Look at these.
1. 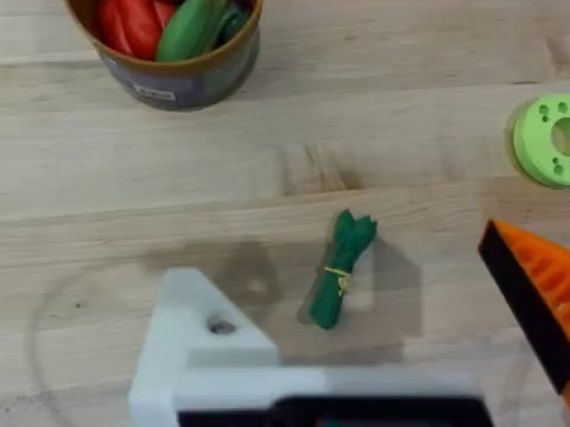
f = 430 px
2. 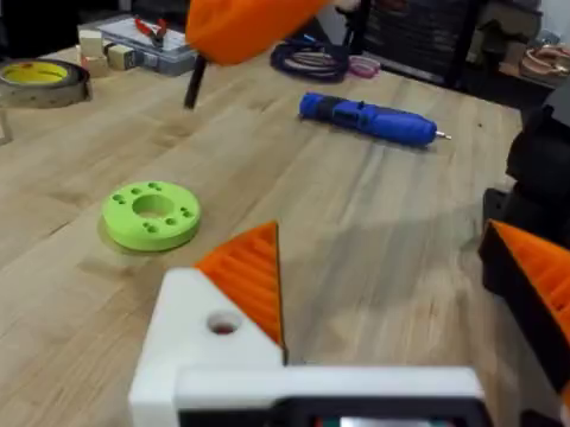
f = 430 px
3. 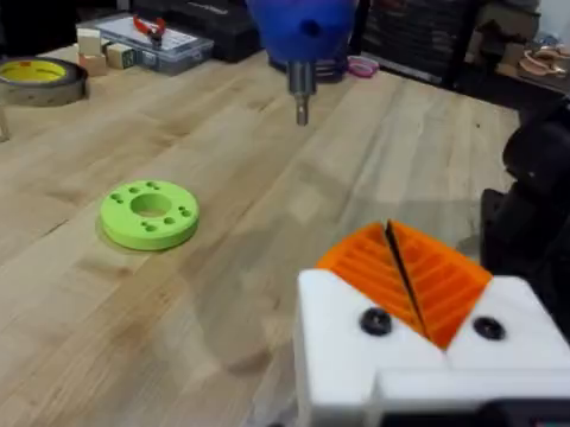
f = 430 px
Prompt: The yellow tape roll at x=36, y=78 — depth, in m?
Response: The camera is 0.584 m from the yellow tape roll at x=36, y=78.

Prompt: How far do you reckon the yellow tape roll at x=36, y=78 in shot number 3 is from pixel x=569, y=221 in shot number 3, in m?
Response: It's about 0.657 m.

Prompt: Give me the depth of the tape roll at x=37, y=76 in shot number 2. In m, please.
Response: Maybe 0.589 m.

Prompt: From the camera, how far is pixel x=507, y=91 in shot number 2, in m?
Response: 1.472 m or so.

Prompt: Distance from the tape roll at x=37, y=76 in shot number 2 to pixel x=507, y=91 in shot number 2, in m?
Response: approx 1.421 m

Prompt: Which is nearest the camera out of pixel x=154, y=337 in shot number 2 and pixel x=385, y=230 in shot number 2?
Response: Looks like pixel x=154, y=337 in shot number 2.

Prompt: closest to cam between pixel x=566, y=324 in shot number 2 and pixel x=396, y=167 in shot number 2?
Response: Closer: pixel x=566, y=324 in shot number 2

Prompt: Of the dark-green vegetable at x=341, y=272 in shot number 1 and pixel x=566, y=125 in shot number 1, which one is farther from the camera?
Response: Pixel x=566, y=125 in shot number 1.

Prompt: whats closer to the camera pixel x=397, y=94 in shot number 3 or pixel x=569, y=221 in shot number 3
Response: I'd say pixel x=569, y=221 in shot number 3.

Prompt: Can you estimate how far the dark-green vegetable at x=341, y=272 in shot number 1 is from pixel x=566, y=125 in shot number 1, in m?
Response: It comes to 0.261 m.

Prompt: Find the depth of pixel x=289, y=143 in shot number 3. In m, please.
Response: Approximately 0.596 m.

